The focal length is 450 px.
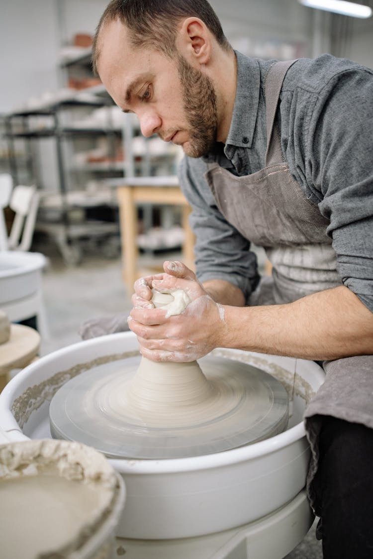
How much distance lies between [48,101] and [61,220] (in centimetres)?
145

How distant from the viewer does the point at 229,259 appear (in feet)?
4.42

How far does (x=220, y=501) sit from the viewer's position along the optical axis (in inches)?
27.8

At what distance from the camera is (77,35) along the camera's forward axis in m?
5.97

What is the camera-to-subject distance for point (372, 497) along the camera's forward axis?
0.68 meters

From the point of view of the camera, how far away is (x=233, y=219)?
1.22 metres

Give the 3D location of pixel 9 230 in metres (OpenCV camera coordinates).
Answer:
(-2.10, -0.58, 5.30)

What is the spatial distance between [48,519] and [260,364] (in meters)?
0.79

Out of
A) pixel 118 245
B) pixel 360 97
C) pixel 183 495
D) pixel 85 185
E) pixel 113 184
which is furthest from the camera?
pixel 85 185

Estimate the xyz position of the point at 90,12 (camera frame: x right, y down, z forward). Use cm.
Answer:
(-137, -382, 639)

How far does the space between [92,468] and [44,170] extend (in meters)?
6.58

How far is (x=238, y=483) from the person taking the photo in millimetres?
712

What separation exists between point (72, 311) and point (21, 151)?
3.94 metres

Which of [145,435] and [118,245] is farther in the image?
[118,245]

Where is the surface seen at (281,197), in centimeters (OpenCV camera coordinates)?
(22, -19, 102)

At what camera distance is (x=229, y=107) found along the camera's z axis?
41.1 inches

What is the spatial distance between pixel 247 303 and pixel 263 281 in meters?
0.12

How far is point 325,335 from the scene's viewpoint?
33.4 inches

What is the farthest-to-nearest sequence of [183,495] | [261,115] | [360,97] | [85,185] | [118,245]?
[85,185], [118,245], [261,115], [360,97], [183,495]

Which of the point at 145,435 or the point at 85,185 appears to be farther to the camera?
the point at 85,185

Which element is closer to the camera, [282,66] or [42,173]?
[282,66]

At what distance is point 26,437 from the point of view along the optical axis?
2.46ft

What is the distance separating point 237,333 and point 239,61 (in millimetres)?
619
